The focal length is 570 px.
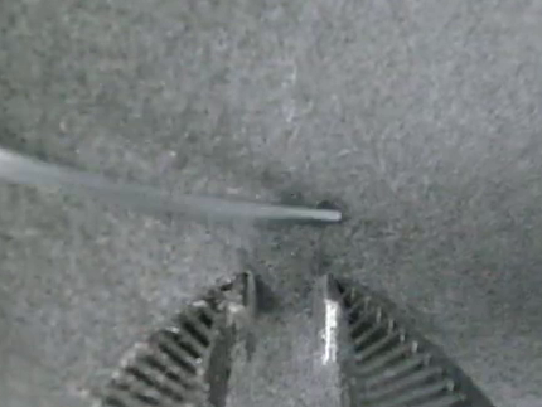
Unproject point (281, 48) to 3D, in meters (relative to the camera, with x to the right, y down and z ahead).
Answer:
(0.002, -0.026, 0.096)

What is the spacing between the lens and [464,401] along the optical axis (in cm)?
8.5

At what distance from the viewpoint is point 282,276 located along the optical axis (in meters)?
0.114

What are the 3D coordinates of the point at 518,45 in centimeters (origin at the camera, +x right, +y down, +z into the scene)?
(4.1, -2.6, 9.3)

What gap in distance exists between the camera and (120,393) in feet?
0.282

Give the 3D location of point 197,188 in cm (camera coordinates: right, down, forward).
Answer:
(-1.4, -0.3, 10.7)

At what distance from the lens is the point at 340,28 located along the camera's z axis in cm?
9.4

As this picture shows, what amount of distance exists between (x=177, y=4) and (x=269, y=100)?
0.021m

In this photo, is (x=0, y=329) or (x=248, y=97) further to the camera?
(x=0, y=329)

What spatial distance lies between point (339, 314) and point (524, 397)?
0.160 ft

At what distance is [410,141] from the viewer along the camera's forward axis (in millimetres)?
101

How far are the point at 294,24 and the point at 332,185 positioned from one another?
29 mm

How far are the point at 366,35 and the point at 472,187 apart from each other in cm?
3.4

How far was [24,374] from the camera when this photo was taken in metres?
0.129

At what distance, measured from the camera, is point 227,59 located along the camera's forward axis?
0.097 meters

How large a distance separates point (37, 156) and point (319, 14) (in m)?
0.057

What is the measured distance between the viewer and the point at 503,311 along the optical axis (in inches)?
4.44

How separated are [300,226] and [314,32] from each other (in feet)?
0.116

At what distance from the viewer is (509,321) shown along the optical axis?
11.4cm

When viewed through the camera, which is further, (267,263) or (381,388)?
(267,263)
